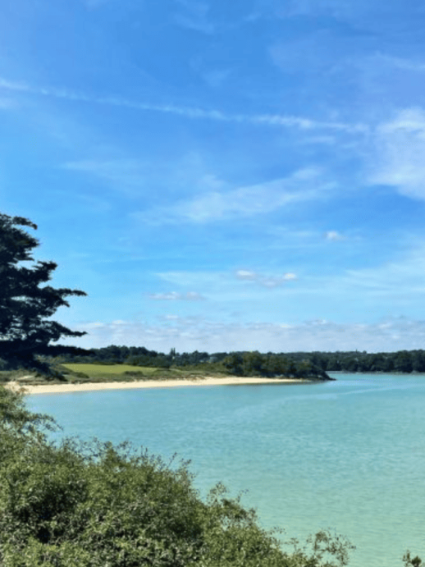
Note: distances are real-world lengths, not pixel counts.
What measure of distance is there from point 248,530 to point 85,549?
290 cm

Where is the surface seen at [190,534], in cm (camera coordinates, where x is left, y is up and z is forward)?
(38, -451, 910)

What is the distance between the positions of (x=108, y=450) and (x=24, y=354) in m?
25.7

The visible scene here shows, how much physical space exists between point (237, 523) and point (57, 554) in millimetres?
4902

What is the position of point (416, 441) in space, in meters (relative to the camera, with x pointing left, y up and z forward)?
(-16.80, -13.00, 41.07)

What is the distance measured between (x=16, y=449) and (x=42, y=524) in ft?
12.3

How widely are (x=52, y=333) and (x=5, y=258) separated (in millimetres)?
6410

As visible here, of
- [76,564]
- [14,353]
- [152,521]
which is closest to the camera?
[76,564]

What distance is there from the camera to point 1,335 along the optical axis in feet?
120

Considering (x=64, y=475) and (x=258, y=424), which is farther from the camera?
(x=258, y=424)

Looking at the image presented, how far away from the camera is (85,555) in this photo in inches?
268

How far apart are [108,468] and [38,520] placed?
259 centimetres

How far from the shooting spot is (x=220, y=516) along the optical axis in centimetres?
1063

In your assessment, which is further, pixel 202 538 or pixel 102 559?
pixel 202 538

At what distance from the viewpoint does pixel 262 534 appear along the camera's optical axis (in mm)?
9556

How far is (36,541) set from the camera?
732cm

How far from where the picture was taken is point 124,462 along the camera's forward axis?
13294 mm

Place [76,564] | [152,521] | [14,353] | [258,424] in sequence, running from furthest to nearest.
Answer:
[258,424] > [14,353] > [152,521] > [76,564]

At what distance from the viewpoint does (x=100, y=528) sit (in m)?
7.92

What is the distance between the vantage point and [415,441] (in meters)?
40.6

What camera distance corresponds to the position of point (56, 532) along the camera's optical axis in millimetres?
9227

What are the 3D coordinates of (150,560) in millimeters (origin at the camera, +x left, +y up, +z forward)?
(904, -4086, 7487)

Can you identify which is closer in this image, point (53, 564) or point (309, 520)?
point (53, 564)
